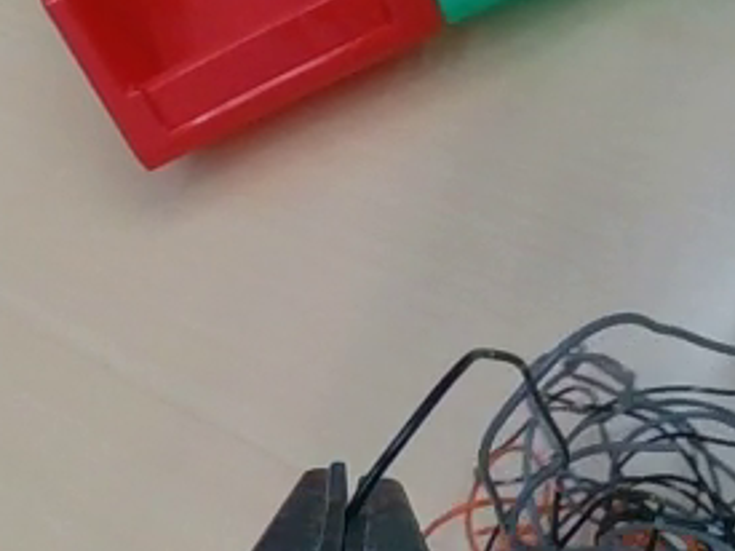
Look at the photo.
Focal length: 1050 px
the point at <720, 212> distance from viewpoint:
34.1 centimetres
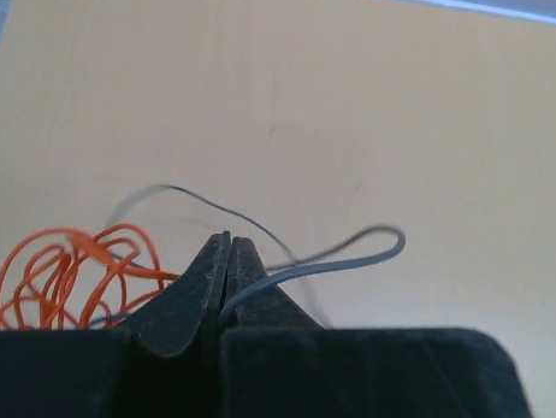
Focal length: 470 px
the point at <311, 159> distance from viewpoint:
36.6 centimetres
